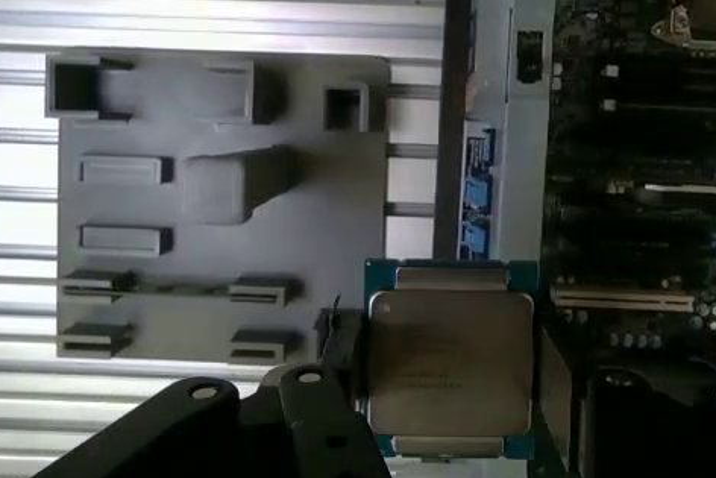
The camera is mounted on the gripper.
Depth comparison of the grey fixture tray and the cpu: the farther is the grey fixture tray.
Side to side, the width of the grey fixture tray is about 215 millimetres.
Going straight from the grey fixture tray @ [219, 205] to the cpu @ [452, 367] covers 142 millimetres.
